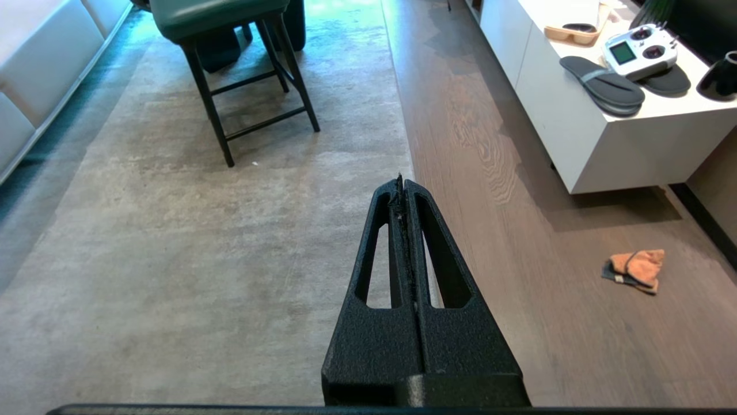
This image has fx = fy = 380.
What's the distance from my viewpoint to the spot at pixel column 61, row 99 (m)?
1.76 meters
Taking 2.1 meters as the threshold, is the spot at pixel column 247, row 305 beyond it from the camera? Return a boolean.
False
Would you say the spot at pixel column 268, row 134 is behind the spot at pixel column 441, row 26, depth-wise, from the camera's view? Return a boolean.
False
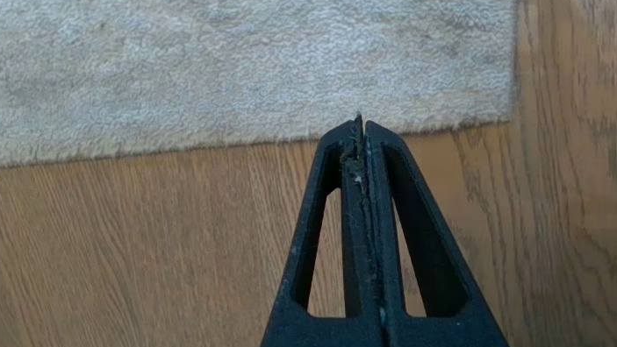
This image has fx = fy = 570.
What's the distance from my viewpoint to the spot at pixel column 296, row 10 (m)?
0.47 meters
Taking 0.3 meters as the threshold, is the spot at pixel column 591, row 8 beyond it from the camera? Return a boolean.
True
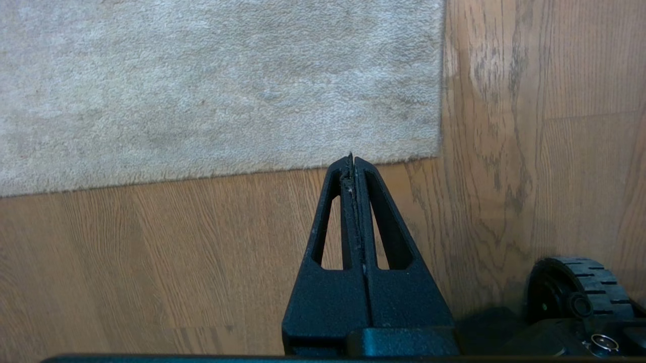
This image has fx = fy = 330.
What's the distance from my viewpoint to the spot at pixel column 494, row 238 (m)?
0.53 meters
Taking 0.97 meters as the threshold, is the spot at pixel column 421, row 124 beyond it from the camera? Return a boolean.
False
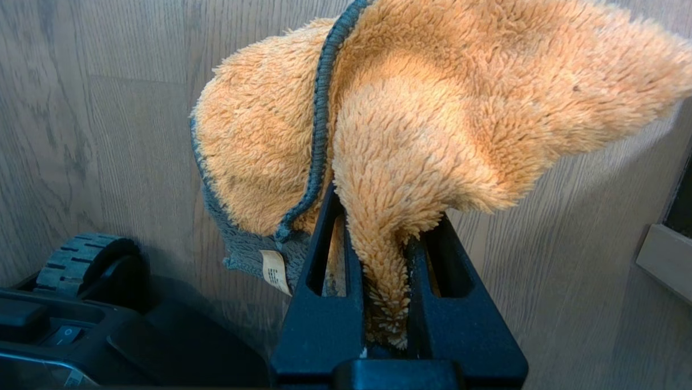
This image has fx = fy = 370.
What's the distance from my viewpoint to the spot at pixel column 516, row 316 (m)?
0.55 meters
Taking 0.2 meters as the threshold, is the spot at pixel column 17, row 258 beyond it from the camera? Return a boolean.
True
